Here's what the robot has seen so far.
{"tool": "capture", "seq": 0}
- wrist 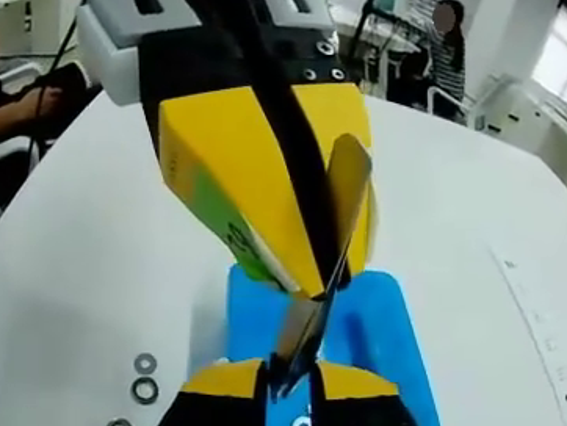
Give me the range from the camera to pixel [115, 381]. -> About 177 millimetres.
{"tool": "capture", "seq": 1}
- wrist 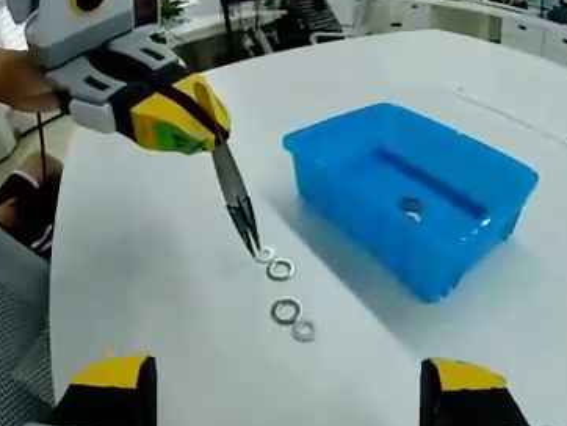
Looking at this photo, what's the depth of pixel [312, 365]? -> About 165 millimetres.
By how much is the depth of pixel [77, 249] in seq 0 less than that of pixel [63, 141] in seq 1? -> 2372 millimetres.
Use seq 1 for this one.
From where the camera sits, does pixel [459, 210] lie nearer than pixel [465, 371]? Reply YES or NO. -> NO.
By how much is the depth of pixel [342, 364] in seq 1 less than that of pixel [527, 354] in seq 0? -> 98 millimetres.
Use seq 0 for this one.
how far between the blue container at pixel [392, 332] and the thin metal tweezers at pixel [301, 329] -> About 163 millimetres.
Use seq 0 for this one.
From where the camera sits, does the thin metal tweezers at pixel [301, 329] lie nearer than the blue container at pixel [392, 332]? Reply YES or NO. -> YES.
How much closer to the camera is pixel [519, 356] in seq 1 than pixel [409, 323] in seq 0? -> 63 millimetres.
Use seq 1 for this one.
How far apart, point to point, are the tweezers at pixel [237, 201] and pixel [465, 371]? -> About 146 millimetres.
